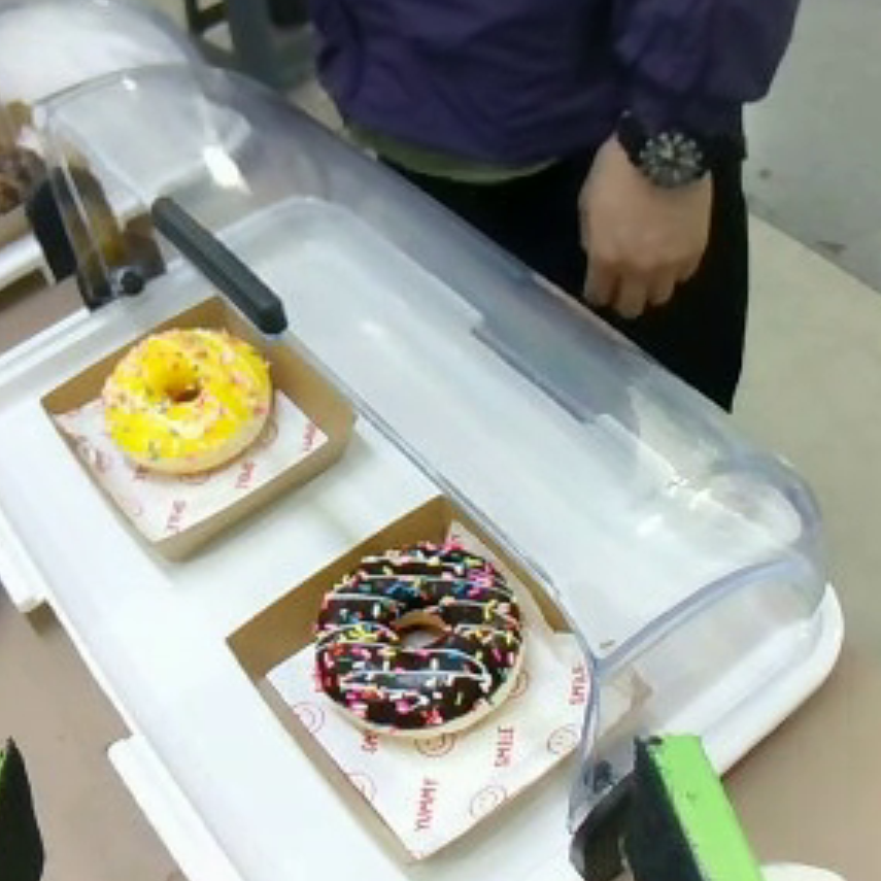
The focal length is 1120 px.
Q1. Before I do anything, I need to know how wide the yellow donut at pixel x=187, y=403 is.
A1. 0.095 m

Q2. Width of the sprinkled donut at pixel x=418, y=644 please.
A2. 0.090 m

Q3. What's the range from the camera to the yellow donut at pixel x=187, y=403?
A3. 0.610 m

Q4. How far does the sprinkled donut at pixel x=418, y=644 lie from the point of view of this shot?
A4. 0.484 m

